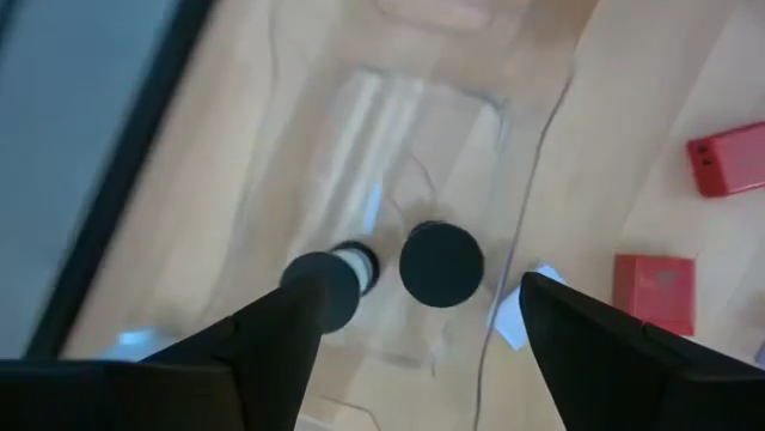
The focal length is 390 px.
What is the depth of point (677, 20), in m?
0.295
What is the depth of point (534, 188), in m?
0.305
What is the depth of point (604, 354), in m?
0.070
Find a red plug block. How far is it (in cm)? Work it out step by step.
Position in the image: (726, 155)
Opposite edges: (724, 131), (740, 192)
Size in pixels = √((740 − 724)² + (192 − 131)²) = 63 px
Real size ≈ 4.3 cm
Distance = focal length × real size ÷ size in pixels = 390 × 4.3 ÷ 63 = 26.6 cm
